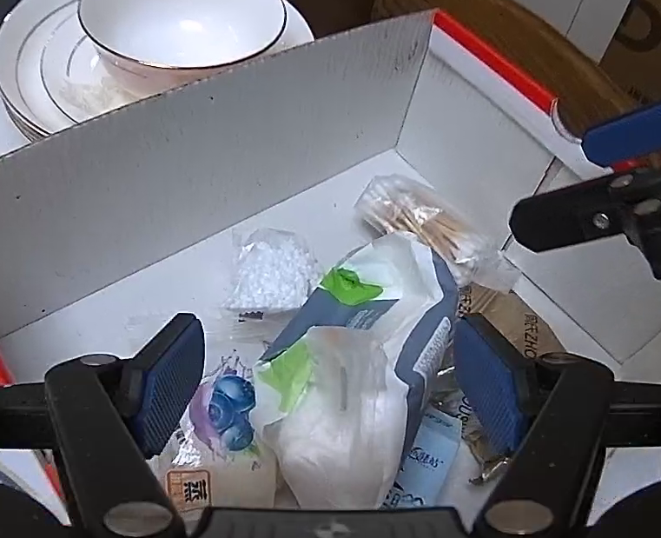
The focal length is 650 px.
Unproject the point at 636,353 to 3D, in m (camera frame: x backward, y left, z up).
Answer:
(-0.330, -0.167, -0.051)

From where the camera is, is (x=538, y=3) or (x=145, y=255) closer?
(x=145, y=255)

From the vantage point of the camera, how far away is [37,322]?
297mm

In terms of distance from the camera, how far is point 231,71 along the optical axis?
0.27 meters

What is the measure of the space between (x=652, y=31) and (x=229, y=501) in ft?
5.41

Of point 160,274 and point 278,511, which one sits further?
point 160,274

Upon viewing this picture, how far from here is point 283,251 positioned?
1.041ft

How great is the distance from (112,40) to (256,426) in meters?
0.23

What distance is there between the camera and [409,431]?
0.20 metres

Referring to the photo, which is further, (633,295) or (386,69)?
(386,69)

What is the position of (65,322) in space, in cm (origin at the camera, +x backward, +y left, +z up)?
(-30.0, 12.9, -2.9)

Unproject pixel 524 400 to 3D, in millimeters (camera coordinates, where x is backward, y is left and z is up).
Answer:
(-102, -31, -22)

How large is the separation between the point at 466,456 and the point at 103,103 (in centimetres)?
27.2

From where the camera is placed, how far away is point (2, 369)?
17.7 cm

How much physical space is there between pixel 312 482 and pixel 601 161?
166mm

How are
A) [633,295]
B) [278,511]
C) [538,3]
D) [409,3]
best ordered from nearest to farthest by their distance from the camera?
1. [278,511]
2. [633,295]
3. [409,3]
4. [538,3]

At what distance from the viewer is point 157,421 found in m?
0.10

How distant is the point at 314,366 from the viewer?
0.742 ft

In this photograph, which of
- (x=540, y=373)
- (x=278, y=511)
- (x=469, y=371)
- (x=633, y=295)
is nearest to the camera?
(x=278, y=511)

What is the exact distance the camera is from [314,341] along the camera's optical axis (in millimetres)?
227

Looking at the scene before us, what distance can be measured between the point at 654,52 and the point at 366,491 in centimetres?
164.4

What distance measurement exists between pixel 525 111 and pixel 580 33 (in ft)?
5.61

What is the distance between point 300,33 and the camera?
0.40 metres
